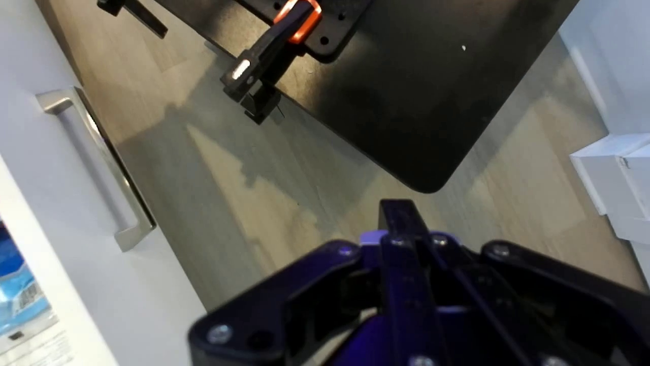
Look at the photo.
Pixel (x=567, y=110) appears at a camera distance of 112.7 cm.
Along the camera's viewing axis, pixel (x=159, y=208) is 109.4 cm out.
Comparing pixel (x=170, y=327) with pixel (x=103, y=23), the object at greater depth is pixel (x=103, y=23).
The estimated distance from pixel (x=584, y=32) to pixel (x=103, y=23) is 135.8 cm.
